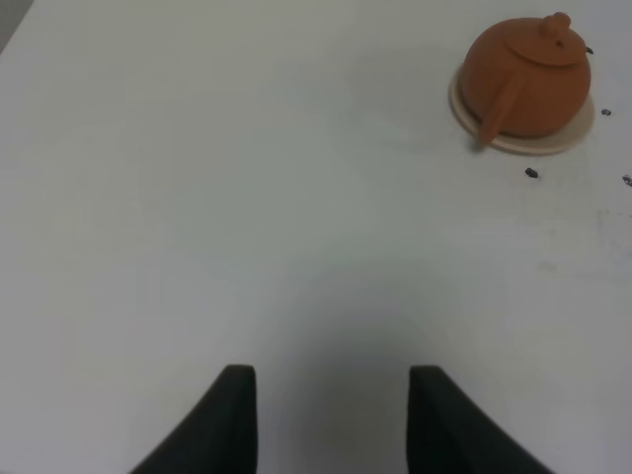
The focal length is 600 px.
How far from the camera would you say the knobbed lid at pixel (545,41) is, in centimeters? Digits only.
41.2
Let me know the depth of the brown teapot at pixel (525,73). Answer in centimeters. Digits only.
41.2
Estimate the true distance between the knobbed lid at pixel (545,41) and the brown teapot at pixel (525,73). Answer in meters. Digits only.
0.025
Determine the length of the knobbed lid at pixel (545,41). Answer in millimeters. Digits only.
50
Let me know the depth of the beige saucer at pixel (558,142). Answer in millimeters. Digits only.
455
